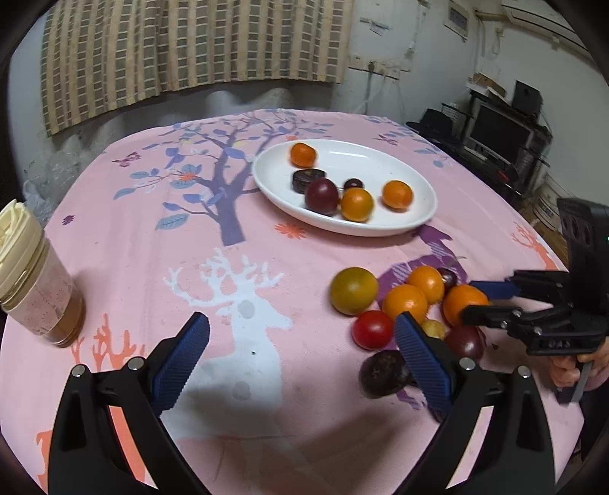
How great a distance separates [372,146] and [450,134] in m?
0.95

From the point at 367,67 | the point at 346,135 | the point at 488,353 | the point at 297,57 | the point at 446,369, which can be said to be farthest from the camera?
the point at 367,67

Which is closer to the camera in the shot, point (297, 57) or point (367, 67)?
point (297, 57)

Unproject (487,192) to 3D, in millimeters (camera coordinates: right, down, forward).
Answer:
(411, -127, 383)

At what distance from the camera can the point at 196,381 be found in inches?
5.24

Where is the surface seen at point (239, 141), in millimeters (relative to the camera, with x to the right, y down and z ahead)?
(-121, -215, 417)

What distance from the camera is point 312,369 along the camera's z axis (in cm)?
15.1

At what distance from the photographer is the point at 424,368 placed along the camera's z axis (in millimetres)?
74

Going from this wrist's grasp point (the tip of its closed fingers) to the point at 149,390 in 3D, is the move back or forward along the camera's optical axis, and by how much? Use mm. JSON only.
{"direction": "back", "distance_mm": 75}

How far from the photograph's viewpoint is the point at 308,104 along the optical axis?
3.275 feet

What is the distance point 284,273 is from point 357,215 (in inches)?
4.07

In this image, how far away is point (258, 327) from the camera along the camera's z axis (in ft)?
0.56

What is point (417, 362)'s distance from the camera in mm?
81

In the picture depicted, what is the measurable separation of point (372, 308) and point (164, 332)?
17.3 cm

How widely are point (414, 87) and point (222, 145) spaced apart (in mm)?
1308

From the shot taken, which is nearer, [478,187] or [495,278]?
[495,278]

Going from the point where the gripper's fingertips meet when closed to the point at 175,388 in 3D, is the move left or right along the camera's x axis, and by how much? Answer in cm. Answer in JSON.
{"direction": "left", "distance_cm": 4.7}

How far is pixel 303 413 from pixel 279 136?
0.47m

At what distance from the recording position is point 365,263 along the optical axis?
22.1 centimetres

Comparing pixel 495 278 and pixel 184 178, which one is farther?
pixel 184 178

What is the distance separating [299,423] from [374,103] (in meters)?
1.39

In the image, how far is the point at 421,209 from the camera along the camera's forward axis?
0.914 ft

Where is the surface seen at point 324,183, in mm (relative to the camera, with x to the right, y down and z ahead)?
(25, -73, 246)

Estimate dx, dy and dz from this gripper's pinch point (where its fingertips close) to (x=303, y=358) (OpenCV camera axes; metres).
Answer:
(0.002, 0.043, 0.026)

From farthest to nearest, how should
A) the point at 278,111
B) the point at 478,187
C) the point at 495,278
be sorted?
the point at 278,111 > the point at 478,187 > the point at 495,278

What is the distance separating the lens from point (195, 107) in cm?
82.3

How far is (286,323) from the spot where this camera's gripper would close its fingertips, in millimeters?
52
